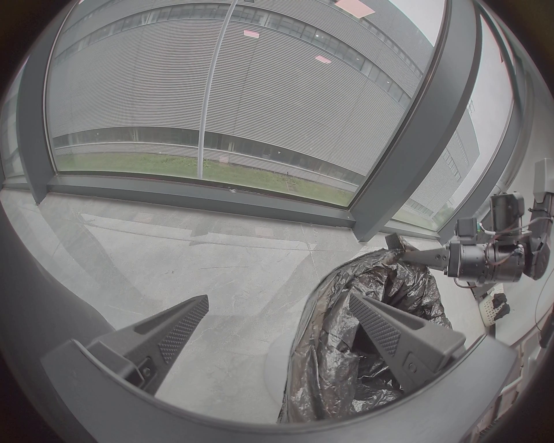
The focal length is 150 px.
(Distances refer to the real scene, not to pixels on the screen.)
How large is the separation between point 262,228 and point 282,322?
27.8cm

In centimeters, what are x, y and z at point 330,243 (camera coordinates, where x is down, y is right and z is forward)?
(7.8, 19.5, 52.7)

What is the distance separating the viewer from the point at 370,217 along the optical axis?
1.771 ft

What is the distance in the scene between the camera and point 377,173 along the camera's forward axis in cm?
51.4

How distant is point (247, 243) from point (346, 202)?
48.1 cm

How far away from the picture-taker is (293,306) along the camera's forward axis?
327 mm

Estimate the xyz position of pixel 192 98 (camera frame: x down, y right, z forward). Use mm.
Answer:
(-324, -221, 286)

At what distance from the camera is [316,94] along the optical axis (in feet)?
1.079

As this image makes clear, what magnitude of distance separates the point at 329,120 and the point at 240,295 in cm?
53.6

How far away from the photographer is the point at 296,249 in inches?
18.02

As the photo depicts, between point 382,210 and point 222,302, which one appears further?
point 382,210

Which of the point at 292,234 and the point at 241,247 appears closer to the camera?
the point at 241,247

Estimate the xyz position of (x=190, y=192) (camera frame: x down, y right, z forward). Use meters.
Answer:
(-0.092, -0.265, 0.420)

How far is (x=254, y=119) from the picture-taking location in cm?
36.3

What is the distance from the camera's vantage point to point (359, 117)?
38.1 centimetres

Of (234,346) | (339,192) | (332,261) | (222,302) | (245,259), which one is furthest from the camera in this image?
(339,192)

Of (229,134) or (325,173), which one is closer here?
(229,134)

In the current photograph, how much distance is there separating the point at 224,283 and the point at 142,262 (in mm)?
207

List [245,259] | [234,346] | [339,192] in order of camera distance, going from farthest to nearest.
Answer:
[339,192]
[245,259]
[234,346]

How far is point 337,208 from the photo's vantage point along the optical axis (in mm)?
631

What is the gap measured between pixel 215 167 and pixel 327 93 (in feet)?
1.329

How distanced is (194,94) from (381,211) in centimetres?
70.8

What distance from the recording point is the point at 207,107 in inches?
12.36
